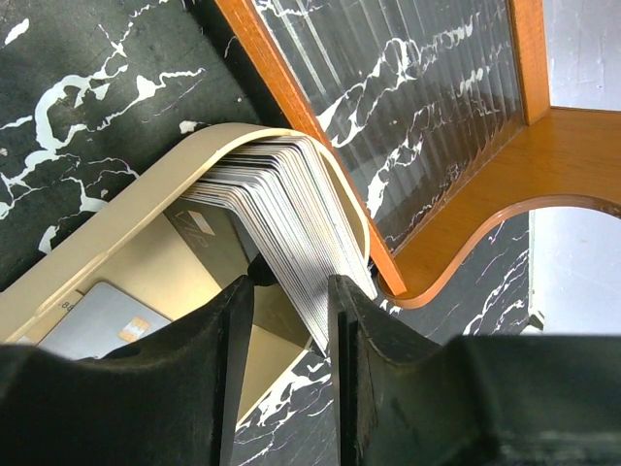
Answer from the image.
> Is the tray at x=146, y=184 more in the foreground than the surface at x=107, y=394?
No
> Distance of the rack at x=505, y=165 from the lens?
0.267 m
> For this image, determine the depth of the surface at x=89, y=107.
0.135 m
> From this vantage point, how far off is the surface at x=281, y=191?
0.124 m
> How far away from the viewer does the surface at x=197, y=285 sit?
0.179 m
> Checking: how far is the rack at x=505, y=165 from the tray at x=146, y=184?
0.239 m
> Who's farther from the camera here, the surface at x=570, y=309 or the surface at x=509, y=49?
The surface at x=570, y=309
> How long would a straight line from the surface at x=509, y=49 to the surface at x=197, y=285 be?
0.258 m
